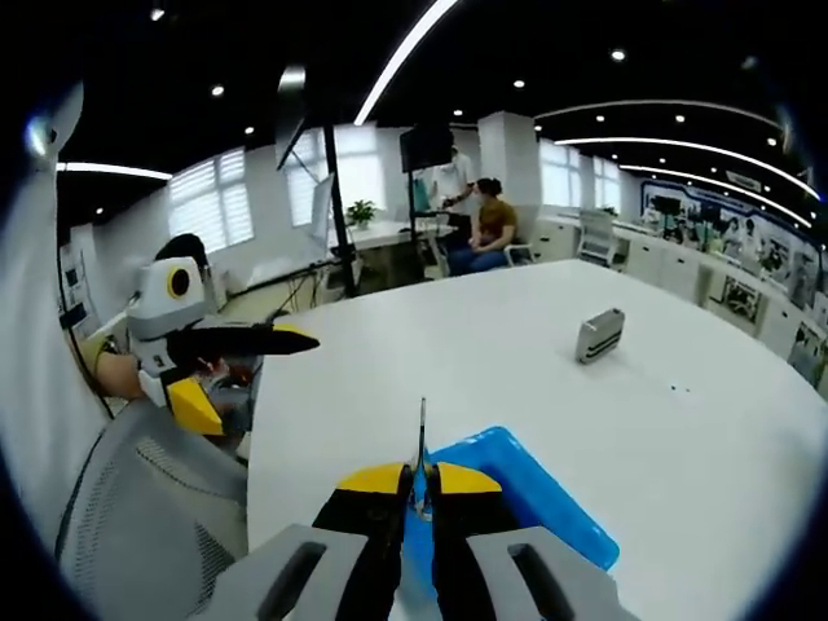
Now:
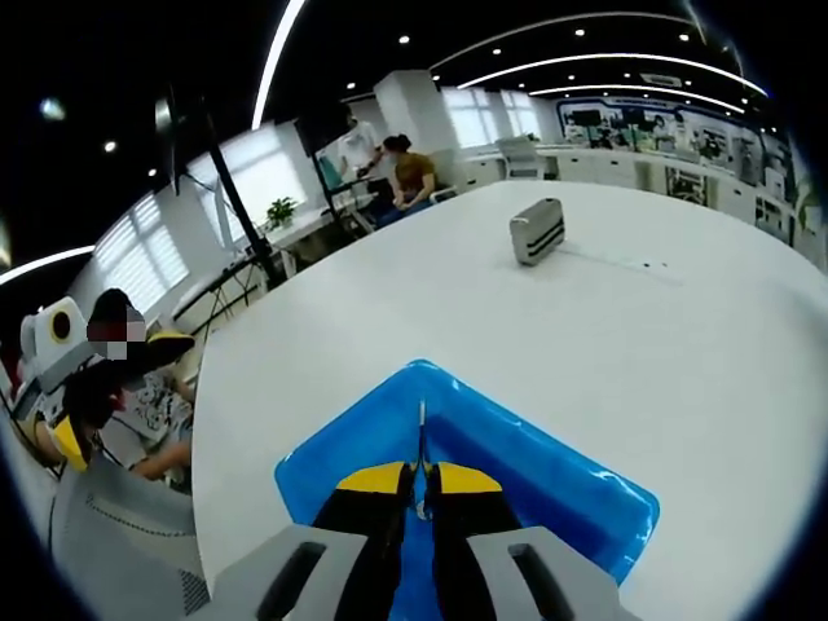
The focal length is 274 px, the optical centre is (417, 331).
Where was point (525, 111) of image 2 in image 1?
[612, 183]
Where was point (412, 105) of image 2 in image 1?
[509, 148]
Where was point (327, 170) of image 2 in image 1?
[419, 192]
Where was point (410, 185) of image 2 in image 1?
[489, 230]
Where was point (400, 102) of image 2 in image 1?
[499, 142]
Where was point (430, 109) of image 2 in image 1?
[524, 155]
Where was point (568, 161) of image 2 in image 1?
[640, 248]
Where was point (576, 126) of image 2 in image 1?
[655, 211]
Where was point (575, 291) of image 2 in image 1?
[612, 397]
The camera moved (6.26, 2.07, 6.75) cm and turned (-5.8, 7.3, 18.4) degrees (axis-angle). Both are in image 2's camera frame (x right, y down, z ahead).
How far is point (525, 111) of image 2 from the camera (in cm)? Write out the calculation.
Same point in image 1: (612, 183)
Lens distortion: too large to triangulate
Depth by eye ≈ 436.5 cm
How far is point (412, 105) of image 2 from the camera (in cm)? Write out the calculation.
Same point in image 1: (509, 148)
Lens distortion: too large to triangulate
Depth by eye ≈ 257.1 cm
